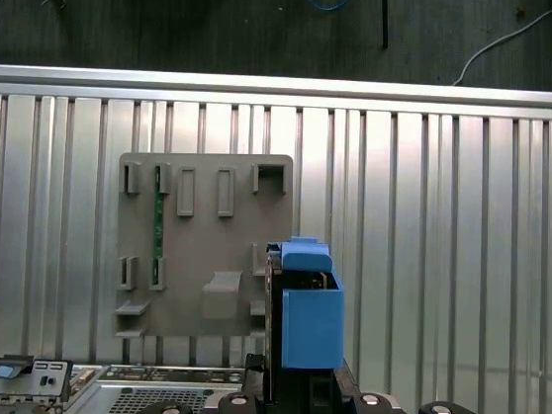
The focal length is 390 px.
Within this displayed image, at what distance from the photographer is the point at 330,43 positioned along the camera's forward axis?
1342mm

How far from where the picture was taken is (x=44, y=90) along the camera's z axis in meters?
0.466

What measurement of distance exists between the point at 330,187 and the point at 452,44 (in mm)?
1175

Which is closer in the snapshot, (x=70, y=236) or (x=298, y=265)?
(x=298, y=265)

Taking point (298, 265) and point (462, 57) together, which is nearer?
point (298, 265)

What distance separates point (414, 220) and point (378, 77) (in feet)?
3.255

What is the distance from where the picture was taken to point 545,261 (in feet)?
1.621

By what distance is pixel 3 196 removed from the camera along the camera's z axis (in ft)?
1.508

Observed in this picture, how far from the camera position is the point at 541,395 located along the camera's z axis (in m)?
0.487

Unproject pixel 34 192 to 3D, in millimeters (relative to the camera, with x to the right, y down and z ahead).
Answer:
(-290, -18, 463)

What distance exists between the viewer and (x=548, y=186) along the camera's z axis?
19.62 inches

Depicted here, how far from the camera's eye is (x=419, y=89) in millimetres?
492

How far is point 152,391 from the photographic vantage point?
0.389 m

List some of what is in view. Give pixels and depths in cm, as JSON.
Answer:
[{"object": "slatted counter", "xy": [450, 262], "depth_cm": 48.8}, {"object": "disk", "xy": [311, 314], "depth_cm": 11.6}, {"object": "grey fixture plate", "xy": [205, 251], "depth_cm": 46.3}]

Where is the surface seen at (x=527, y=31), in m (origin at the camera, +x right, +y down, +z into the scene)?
(0.899, -0.629, 1.386)

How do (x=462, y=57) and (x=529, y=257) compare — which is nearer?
(x=529, y=257)

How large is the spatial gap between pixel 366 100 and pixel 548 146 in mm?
245

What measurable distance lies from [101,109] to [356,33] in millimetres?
1116
